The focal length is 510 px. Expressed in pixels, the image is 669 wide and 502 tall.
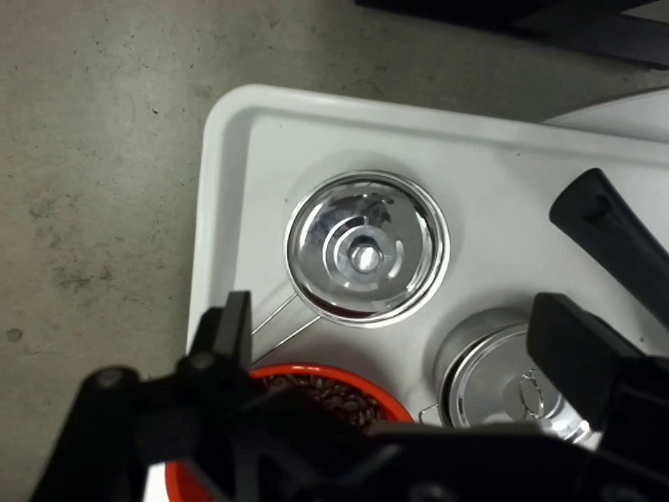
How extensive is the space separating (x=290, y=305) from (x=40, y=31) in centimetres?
97.7

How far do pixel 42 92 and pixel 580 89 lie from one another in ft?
3.55

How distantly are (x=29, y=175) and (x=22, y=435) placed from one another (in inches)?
25.48

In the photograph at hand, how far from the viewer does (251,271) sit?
0.33 metres

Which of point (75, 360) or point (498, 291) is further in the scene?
point (75, 360)

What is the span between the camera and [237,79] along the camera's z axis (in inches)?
40.32

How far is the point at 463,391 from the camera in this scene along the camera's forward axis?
1.061ft

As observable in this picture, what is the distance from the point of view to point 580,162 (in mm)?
326

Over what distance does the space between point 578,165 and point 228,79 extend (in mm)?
839

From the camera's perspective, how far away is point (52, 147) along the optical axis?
104.0 centimetres

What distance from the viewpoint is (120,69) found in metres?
1.01

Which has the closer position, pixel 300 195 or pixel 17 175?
pixel 300 195

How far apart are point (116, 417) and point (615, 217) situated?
23.9 centimetres

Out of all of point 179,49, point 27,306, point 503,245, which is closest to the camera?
point 503,245

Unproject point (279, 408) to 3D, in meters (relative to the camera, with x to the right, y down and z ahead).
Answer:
(-0.010, 0.029, 0.094)

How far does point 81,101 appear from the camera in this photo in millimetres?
1019

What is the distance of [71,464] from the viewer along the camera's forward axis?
8.3 centimetres

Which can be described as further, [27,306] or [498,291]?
[27,306]

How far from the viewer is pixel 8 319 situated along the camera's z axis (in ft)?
3.69

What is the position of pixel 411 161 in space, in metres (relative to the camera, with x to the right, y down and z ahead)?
(0.047, -0.055, 0.319)

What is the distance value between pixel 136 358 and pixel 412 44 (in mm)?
914

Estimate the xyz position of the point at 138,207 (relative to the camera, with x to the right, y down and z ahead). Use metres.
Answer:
(-0.427, -0.095, 1.082)

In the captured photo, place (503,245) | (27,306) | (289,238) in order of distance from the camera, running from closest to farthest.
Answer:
(289,238)
(503,245)
(27,306)
